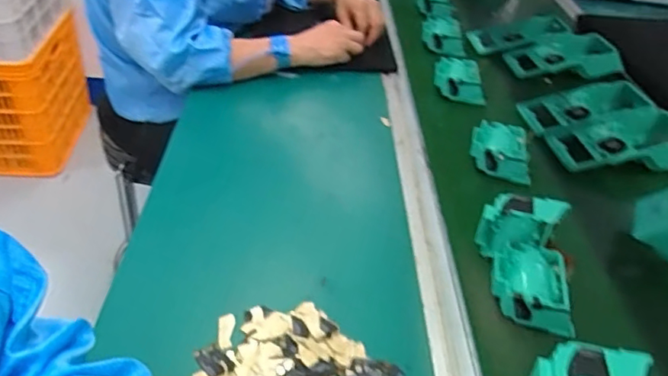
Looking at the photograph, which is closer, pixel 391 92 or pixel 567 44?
pixel 391 92

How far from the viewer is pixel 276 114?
80.1 centimetres

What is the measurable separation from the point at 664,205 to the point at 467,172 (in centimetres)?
22.7

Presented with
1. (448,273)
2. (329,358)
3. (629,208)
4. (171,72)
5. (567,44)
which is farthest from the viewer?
(567,44)

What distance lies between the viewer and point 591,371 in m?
0.41

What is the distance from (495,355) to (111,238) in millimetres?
1668

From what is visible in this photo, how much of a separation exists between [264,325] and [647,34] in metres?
1.15

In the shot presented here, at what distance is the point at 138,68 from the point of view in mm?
919

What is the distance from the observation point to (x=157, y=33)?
78.1 centimetres

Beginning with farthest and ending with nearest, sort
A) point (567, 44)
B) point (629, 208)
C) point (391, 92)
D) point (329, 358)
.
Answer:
point (567, 44)
point (391, 92)
point (629, 208)
point (329, 358)

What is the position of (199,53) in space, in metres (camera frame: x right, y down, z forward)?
(-0.194, -0.193, 0.775)

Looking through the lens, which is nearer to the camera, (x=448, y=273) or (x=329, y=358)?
(x=329, y=358)

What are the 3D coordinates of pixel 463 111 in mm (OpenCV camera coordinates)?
(197, -117, 843)

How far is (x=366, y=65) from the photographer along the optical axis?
3.030ft

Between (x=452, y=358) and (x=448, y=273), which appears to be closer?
(x=452, y=358)

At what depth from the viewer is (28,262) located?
36.4cm

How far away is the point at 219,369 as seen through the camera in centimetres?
45.4

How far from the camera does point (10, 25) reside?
142.7 cm

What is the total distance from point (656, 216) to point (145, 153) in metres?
0.83

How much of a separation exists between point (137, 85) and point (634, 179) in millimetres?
784

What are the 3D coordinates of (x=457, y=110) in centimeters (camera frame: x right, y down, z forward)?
(18.9, -12.0, 84.5)

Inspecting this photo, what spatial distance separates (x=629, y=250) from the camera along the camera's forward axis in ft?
2.09

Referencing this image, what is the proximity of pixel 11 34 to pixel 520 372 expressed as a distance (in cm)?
152.5
